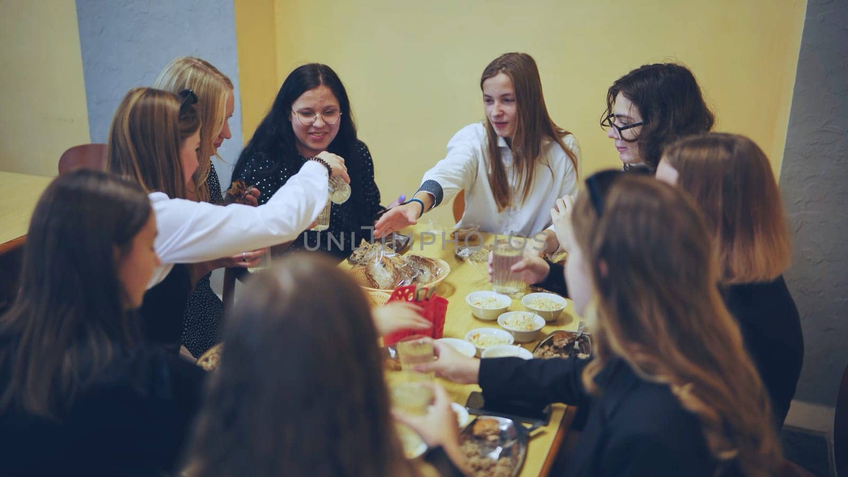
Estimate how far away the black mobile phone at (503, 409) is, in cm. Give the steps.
Edge pixels: (466, 401), (550, 416)
True size across the line of sight ~ 19.5 cm
Apparent size = sqrt((550 - 466)**2 + (416 - 401)**2) = 85 px
Focal length ~ 650 px
Depth = focal length * true size / apparent size = 650 * 19.5 / 85 = 149.1 cm
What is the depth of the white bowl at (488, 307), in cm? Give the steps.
Edge pixels: (465, 301), (511, 301)
True size across the line of sight ~ 13.8 cm
Apparent size = 511 - 465 = 46 px
Depth = focal length * true size / apparent size = 650 * 13.8 / 46 = 195.0 cm
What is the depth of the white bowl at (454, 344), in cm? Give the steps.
Edge pixels: (442, 338), (476, 355)
True size across the line of sight ~ 10.1 cm
Apparent size = sqrt((476 - 442)**2 + (355 - 338)**2) = 38 px
Depth = focal length * true size / apparent size = 650 * 10.1 / 38 = 172.8 cm
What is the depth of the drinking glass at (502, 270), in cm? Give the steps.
Edge pixels: (508, 235), (508, 295)
True size across the line of sight ~ 18.8 cm
Apparent size = 295 - 235 = 60 px
Depth = focal length * true size / apparent size = 650 * 18.8 / 60 = 203.7 cm
